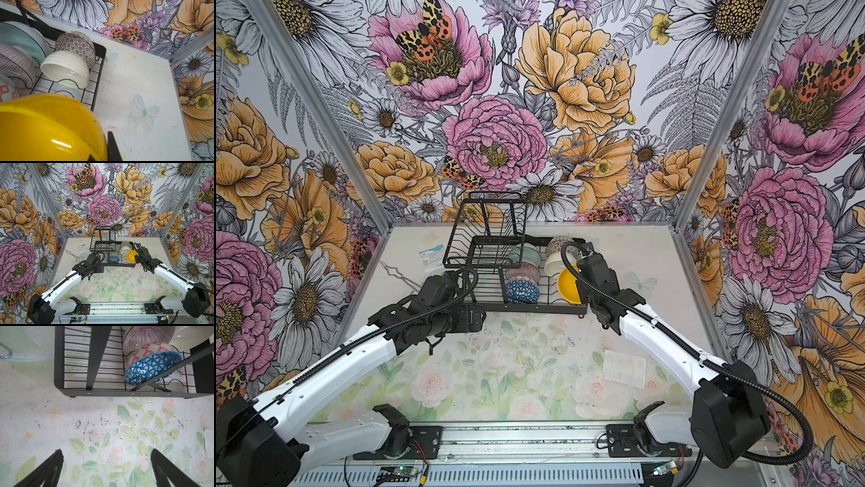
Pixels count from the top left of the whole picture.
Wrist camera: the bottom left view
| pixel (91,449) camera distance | 9 inches |
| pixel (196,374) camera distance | 11 inches |
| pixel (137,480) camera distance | 10 inches |
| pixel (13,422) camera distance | 8 inches |
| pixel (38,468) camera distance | 3 inches |
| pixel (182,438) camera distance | 11 inches |
